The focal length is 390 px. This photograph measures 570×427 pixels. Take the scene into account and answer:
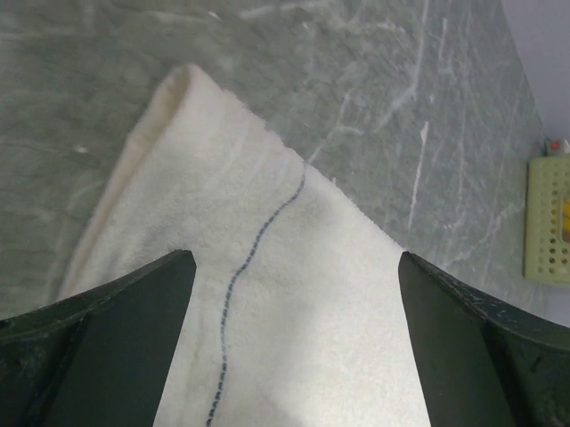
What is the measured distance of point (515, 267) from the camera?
533 mm

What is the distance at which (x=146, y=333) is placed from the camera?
11.3cm

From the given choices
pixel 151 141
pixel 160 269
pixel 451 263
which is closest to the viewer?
pixel 160 269

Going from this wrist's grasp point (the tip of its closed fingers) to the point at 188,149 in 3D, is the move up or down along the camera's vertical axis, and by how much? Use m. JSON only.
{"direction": "up", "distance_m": 0.044}

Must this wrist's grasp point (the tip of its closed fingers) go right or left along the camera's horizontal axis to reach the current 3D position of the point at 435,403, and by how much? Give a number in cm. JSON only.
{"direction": "right", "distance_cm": 3.9}

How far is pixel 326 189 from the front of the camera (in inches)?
8.79

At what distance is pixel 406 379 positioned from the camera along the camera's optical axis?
0.274 m

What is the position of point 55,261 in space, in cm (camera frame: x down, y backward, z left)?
(1.5, -12.6, 7.3)

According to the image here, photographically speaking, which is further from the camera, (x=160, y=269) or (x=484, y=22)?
(x=484, y=22)

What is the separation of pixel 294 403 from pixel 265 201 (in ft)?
0.354

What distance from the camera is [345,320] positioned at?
0.231 metres

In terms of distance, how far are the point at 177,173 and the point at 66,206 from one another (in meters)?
0.042

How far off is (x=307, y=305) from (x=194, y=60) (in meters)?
0.134

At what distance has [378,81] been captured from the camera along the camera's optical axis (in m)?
0.268

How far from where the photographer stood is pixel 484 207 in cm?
43.1

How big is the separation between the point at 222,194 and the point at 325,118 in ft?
0.288

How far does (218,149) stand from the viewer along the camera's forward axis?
0.170 m

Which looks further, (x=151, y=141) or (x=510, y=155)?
(x=510, y=155)

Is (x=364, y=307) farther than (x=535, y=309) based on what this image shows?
No

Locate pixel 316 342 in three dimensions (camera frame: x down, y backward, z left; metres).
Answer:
(0.073, -0.214, -0.018)

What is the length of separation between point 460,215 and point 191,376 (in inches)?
12.24

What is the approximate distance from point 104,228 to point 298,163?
0.343 ft

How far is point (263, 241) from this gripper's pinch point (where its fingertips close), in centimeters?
4.1

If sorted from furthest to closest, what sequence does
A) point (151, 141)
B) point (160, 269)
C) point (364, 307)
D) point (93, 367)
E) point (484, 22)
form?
1. point (484, 22)
2. point (364, 307)
3. point (151, 141)
4. point (160, 269)
5. point (93, 367)

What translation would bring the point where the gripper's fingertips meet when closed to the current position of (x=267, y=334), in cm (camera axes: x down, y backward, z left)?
(4.1, -3.9, 1.2)

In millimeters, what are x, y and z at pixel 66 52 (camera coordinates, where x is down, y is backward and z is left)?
(-52, -129, 71)

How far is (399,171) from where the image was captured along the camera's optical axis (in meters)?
0.288
